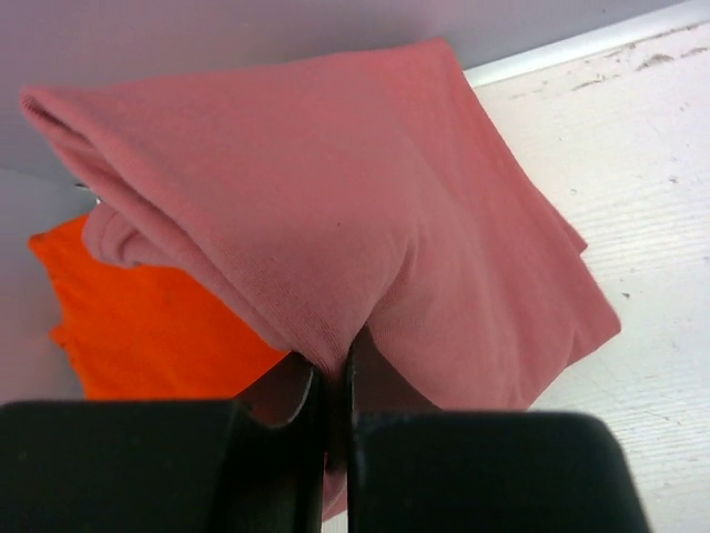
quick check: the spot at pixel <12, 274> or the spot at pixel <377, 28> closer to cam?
spot at pixel <377, 28>

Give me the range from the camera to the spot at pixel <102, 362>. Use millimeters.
317

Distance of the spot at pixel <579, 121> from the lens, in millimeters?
298

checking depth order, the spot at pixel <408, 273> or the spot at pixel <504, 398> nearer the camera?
spot at pixel <408, 273>

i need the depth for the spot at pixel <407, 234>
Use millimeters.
154

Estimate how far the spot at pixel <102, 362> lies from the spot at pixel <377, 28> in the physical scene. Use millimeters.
301

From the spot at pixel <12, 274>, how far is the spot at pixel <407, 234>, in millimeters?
333

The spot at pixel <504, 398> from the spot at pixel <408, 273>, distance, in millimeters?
102

